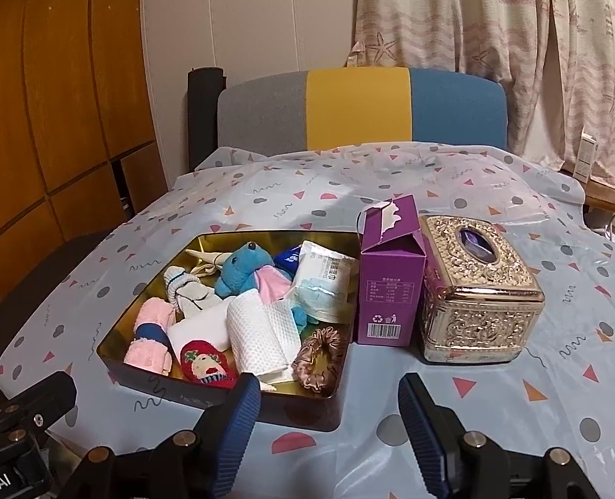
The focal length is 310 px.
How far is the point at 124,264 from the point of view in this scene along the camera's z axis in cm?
56.1

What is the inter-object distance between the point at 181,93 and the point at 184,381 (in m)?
1.562

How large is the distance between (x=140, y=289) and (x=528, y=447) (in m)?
0.588

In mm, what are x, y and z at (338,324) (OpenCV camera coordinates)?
(37, 88, 356)

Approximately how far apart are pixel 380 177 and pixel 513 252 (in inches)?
23.98

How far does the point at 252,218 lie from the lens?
0.623 metres

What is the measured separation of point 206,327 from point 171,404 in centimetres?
9.9

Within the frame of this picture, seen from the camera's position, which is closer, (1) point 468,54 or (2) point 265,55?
(1) point 468,54

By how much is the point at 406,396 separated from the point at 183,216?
2.251 ft

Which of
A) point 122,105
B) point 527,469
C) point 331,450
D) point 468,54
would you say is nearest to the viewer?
point 527,469

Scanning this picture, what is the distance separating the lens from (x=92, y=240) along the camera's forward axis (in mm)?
754

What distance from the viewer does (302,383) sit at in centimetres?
26.9

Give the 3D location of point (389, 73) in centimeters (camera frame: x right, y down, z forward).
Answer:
(28.8, -67.5, 99.2)

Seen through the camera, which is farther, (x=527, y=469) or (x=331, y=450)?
(x=331, y=450)

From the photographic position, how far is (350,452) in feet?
0.699

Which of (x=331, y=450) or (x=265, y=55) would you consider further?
(x=265, y=55)

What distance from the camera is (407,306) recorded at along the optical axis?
11.37 inches

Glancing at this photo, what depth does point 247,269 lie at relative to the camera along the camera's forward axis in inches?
14.80

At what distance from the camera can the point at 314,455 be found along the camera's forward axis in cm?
21.4

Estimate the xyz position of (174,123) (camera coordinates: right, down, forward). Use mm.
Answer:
(-714, -698, 1447)

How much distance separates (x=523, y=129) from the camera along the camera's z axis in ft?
3.177

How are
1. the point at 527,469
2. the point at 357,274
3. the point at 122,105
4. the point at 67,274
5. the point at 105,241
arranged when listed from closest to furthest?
the point at 527,469
the point at 357,274
the point at 67,274
the point at 105,241
the point at 122,105

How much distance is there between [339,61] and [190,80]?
2.211 ft
